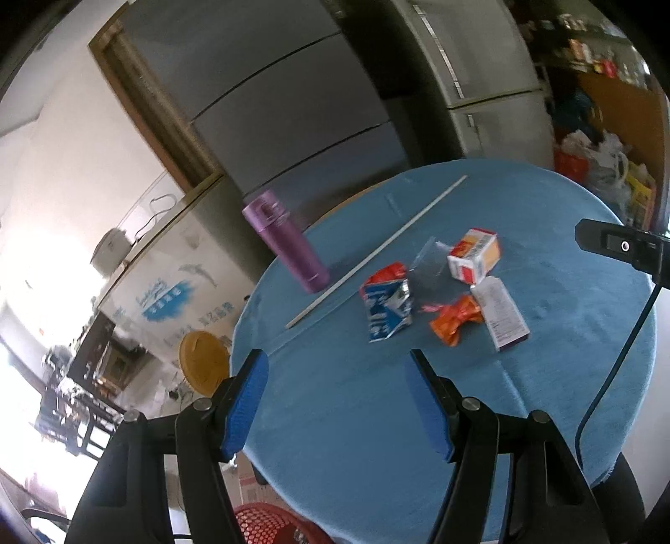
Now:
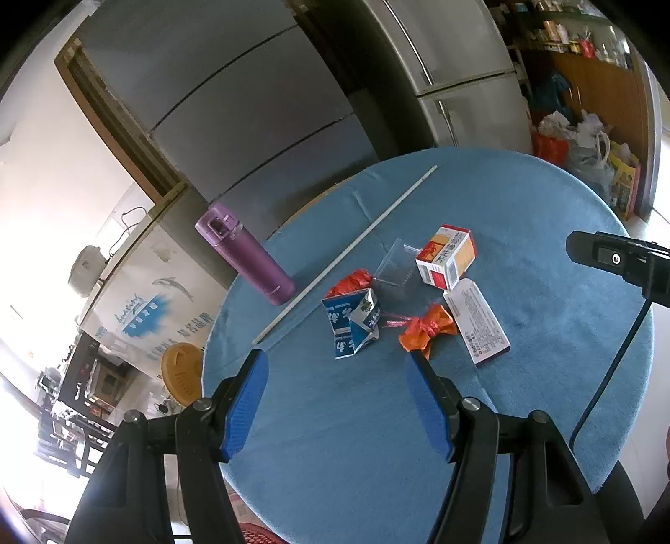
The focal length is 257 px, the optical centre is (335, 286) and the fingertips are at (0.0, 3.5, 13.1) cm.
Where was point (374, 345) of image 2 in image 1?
[407, 330]
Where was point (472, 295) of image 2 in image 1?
[496, 289]
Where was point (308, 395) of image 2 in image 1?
[341, 374]
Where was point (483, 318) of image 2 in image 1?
[505, 308]
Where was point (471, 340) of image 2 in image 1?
[495, 327]
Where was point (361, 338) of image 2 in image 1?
[395, 323]
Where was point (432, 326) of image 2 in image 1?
[462, 313]
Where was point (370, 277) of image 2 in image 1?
[406, 268]
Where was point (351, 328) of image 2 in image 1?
[387, 314]
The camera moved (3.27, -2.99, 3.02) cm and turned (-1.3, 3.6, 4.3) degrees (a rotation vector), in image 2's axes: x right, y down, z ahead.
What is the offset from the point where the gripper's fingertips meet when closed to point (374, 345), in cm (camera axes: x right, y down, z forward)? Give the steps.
Same point in image 1: (407, 330)
Lens distortion: small
Corrected for the turn = (407, 330) rotated by (1.3, -3.6, -4.3) degrees = (392, 319)
Shift in y = 319 - 345 = -26 px
Pixels from centre = 319 - 286 = 33 px
Depth = (focal length × move down - pixels from centre × move ahead) / shift = (257 × (-2.99) - 33 × 3.02) / (-26) = (-768.43 - 99.66) / (-26) = -868.09 / (-26) = 33.4 cm
Right of the camera ≈ 5.2 cm
Down from the camera ≈ 7.9 cm
From the fingertips = (right, down, depth) - fingertips = (5.2, 7.9, 33.4) - (0.0, 3.5, 13.1) = (5.2, 4.4, 20.3) cm
Between the fingers? no
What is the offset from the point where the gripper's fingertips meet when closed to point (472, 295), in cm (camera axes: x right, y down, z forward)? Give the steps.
Same point in image 1: (496, 289)
Lens distortion: too large to triangulate
Depth by eye ≈ 28.1 cm
Right of the camera ≈ 16.6 cm
Down from the camera ≈ 1.1 cm
From the fingertips = (right, down, depth) - fingertips = (16.6, 1.1, 28.1) - (0.0, 3.5, 13.1) = (16.6, -2.4, 15.0) cm
Between the fingers? no
